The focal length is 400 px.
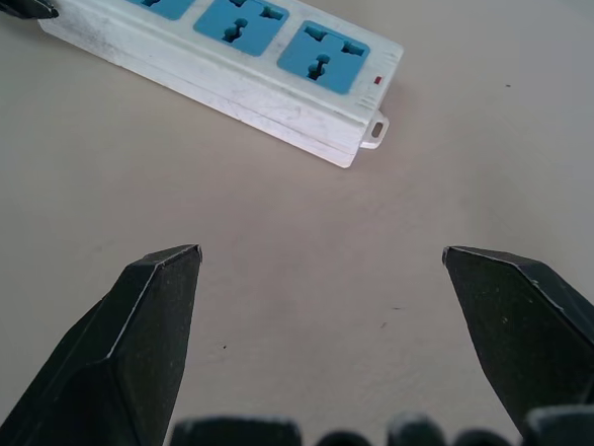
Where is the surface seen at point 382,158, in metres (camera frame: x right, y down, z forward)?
(0.043, -0.033, 0.204)

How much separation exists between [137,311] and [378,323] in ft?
0.402

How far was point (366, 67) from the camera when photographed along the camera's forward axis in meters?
0.183

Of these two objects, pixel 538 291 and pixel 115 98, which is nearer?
pixel 538 291

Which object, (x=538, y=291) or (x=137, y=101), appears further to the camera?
(x=137, y=101)

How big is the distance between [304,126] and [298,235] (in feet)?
0.168

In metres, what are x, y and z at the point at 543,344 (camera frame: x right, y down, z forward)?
(0.042, 0.020, 0.068)

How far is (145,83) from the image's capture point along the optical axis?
0.650 feet

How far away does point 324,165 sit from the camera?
0.644ft

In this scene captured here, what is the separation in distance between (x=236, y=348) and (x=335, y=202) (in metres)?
0.080

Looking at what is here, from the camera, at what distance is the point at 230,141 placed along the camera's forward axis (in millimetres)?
193

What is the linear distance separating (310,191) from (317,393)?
0.290 ft

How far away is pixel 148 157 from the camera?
0.183m

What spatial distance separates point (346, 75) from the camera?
180mm

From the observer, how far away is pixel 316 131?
185 millimetres

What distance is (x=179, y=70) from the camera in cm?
18.9

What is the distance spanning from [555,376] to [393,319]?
104 millimetres

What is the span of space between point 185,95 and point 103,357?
0.167 metres

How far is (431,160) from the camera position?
20.9cm

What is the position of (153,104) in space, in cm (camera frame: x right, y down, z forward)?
(-7.1, -5.8, 19.4)
